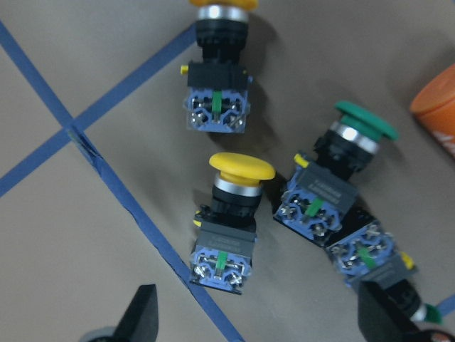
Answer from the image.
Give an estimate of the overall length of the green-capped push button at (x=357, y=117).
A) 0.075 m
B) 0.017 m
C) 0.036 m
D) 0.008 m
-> C) 0.036 m
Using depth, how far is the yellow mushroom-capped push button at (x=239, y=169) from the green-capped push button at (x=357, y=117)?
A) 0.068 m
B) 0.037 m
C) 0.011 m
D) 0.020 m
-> A) 0.068 m
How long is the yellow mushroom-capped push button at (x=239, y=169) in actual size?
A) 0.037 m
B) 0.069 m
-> A) 0.037 m
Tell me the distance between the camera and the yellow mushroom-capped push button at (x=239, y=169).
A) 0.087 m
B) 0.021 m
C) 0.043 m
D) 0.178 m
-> D) 0.178 m
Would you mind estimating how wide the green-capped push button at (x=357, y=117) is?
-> 0.012 m
